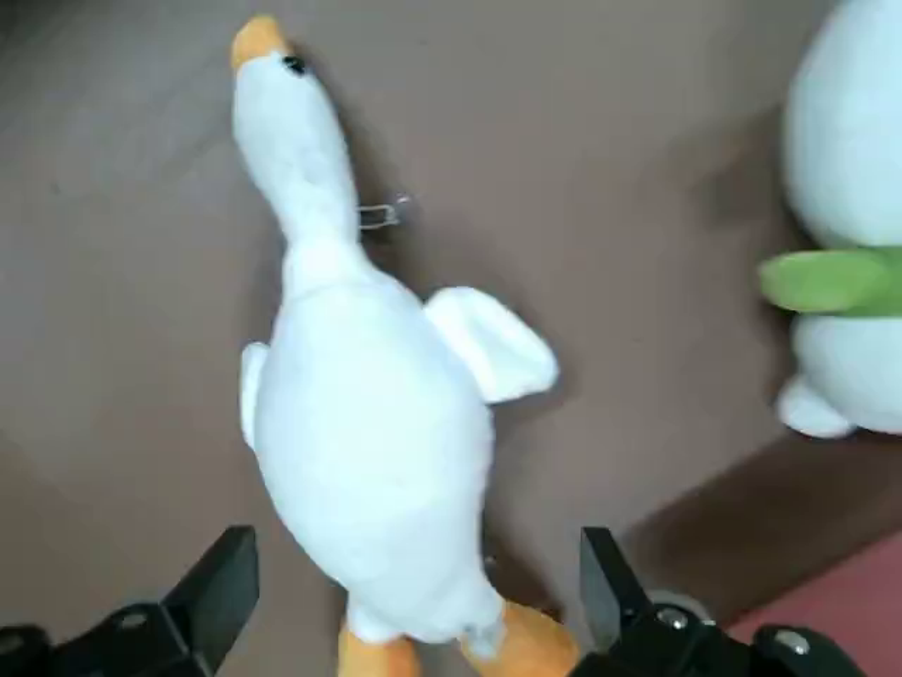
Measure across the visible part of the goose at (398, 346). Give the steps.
Actual span ≈ 13.4 cm
Edge pixels: (243, 359), (537, 336)
Span in pixels = √((537 - 243)² + (359 - 336)²) = 295 px
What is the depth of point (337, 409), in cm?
21.5
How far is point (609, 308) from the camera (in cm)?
29.6
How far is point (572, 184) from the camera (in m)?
0.288
